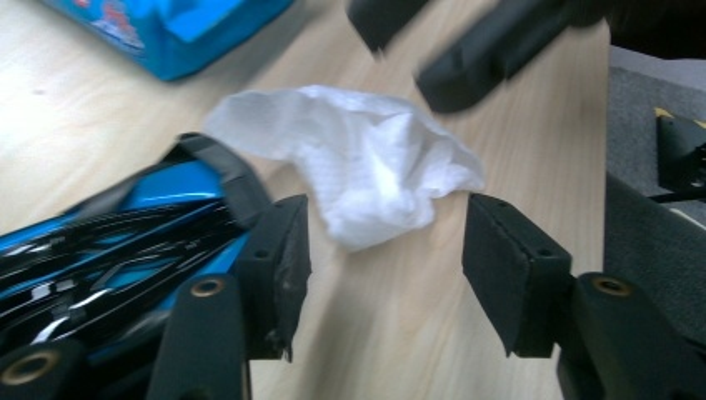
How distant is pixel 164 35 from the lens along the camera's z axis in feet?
0.559

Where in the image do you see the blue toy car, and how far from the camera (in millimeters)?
(125, 232), 116 millimeters

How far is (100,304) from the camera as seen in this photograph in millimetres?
103

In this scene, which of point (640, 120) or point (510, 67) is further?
point (640, 120)

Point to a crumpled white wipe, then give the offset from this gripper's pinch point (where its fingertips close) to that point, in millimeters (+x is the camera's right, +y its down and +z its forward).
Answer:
(367, 167), offset (-5, -19, 18)

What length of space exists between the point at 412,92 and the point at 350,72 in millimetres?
37

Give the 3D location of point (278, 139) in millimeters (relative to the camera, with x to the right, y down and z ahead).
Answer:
(-28, -23, 136)

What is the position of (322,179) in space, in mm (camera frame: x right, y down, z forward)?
(-12, -8, 134)

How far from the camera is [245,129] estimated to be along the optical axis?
0.136m

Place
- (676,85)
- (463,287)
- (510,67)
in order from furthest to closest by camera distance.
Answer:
(676,85), (463,287), (510,67)

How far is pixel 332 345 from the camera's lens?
133 mm

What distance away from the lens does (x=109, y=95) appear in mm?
184

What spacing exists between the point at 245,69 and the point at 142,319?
0.475 ft

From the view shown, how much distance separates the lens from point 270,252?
73mm

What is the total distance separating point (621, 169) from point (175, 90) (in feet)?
3.943

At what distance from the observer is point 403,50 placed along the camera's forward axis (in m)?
0.222

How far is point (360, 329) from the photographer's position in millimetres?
137

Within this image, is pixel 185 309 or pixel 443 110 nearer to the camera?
pixel 185 309

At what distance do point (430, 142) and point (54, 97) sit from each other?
0.187 meters
